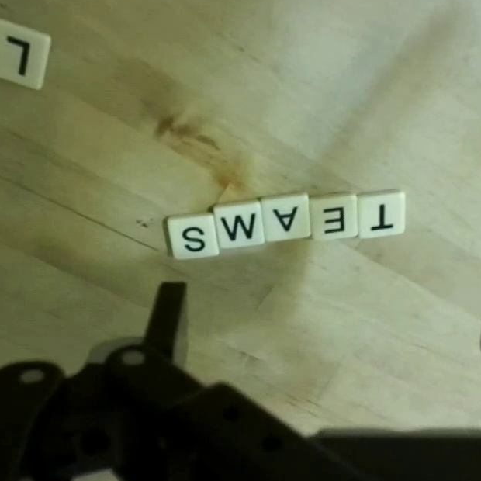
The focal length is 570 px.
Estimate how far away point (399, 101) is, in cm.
20.6
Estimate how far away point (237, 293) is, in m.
0.25
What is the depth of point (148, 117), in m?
0.21
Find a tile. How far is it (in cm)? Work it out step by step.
Location: (17, 45)
Edge pixels: (8, 81), (25, 27)
Span in pixels = √((25 − 8)² + (81 − 27)²) = 57 px
Real span ≈ 1.9 cm
Distance from the camera = focal length × real span / span in pixels = 570 × 1.9 / 57 = 19.0 cm
